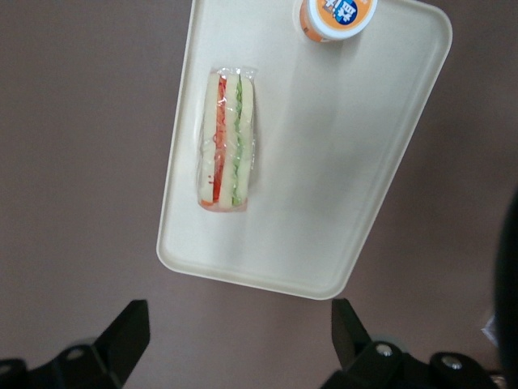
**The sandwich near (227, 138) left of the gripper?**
Yes.

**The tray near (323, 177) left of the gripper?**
No.

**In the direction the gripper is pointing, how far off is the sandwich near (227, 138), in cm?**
16.1 centimeters.

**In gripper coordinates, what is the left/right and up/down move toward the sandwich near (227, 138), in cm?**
Left: 2.5 centimeters, then up: 8.9 centimeters.

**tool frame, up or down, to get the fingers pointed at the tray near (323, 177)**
Up.

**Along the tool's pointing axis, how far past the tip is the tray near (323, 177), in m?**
0.238 meters.

